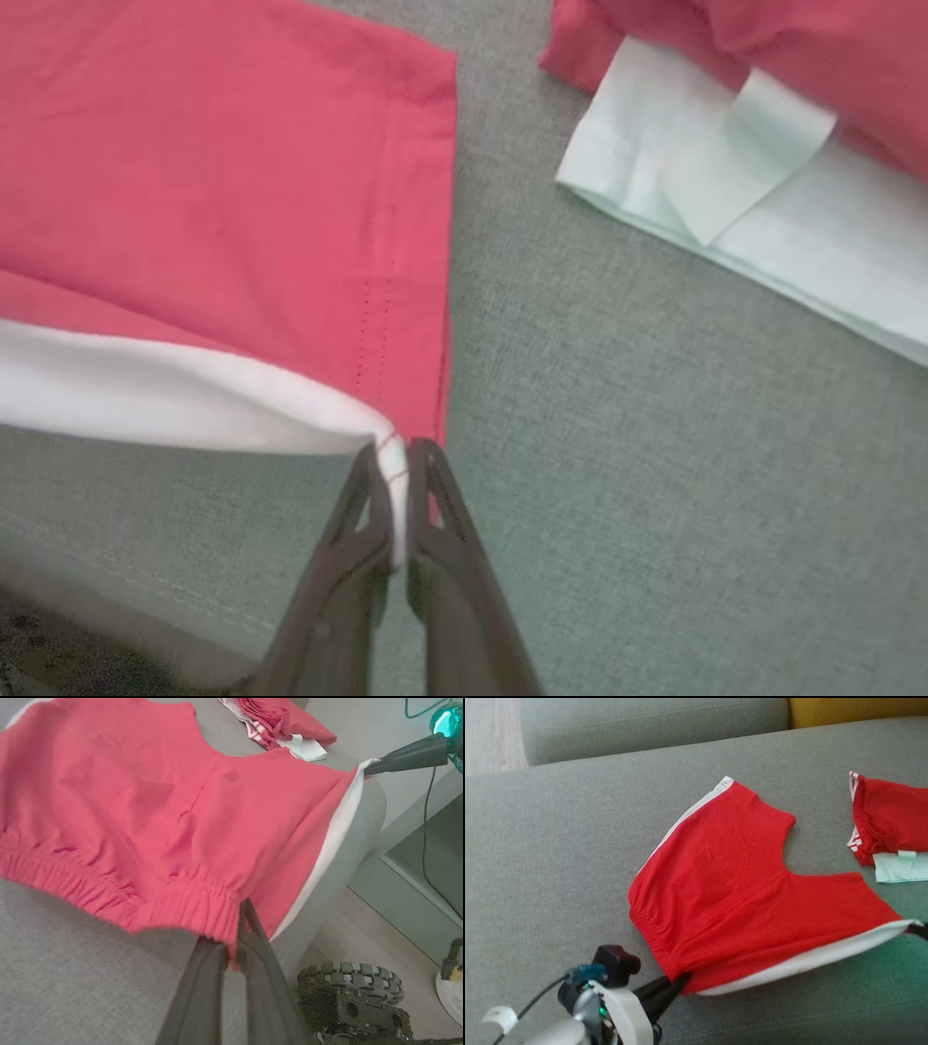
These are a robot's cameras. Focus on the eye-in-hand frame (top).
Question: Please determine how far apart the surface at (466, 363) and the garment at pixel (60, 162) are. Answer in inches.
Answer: Approximately 5.6 in.

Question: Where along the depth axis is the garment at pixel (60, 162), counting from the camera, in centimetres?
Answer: Looks like 16.9 cm.

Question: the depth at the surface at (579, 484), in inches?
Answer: I'd estimate 7.0 in.

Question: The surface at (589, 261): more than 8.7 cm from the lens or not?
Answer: Yes

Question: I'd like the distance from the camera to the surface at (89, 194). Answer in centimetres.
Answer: 16.8 cm or so.

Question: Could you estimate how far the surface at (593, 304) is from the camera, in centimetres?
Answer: That's 18.5 cm.

